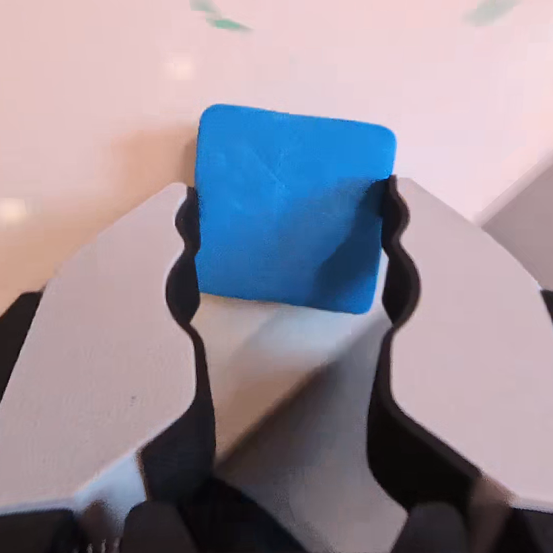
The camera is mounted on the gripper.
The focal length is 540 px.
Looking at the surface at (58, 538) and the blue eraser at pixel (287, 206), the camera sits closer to the surface at (58, 538).
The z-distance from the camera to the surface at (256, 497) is 18 centimetres.
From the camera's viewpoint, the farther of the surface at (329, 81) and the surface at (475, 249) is the surface at (329, 81).
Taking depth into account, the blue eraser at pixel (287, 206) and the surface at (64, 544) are 9 centimetres apart.
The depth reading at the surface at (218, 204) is 14 centimetres.
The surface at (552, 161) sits 15 centimetres from the camera.
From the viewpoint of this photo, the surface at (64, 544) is 6 centimetres away.
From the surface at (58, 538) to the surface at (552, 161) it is 15 centimetres.
